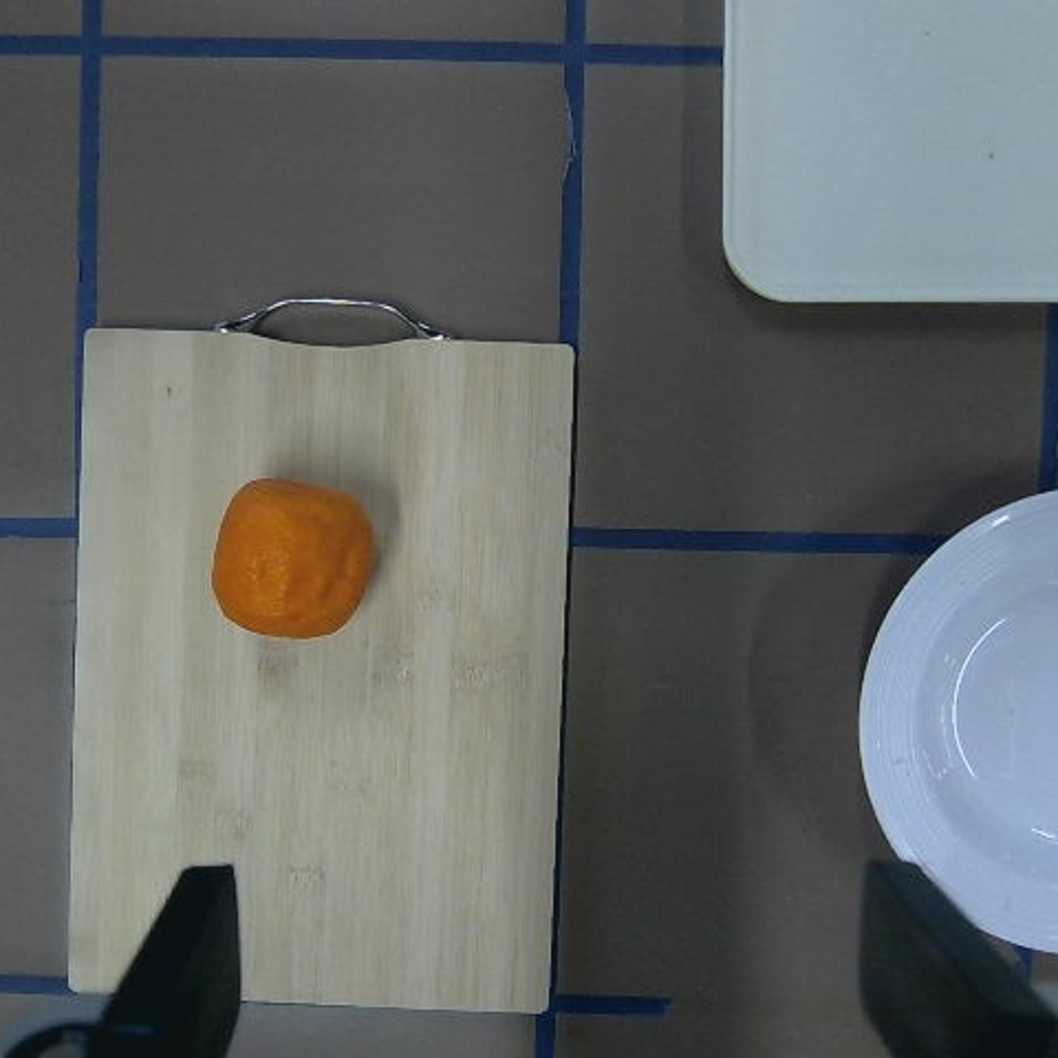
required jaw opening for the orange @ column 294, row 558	7 centimeters
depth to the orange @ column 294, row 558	44 centimeters
